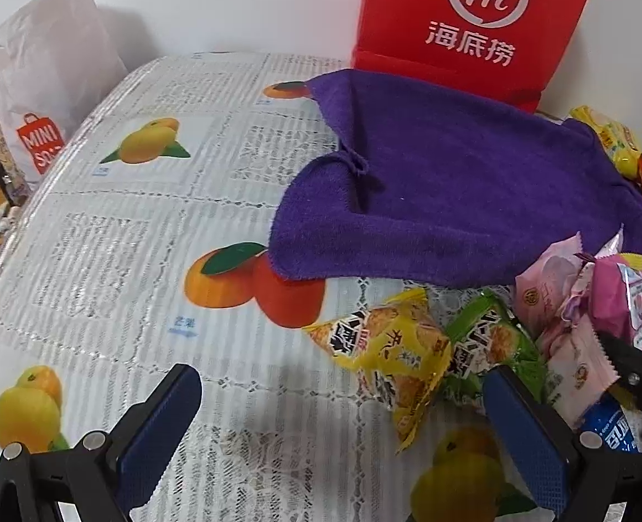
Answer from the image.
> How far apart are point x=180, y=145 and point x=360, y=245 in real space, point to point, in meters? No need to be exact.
approximately 0.19 m
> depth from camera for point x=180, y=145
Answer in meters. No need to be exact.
approximately 0.26 m
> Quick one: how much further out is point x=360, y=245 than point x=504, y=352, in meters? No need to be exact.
approximately 0.05 m
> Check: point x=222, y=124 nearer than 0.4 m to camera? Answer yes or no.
yes
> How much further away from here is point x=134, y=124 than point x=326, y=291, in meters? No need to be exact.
approximately 0.09 m
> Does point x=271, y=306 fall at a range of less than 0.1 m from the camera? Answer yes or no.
no
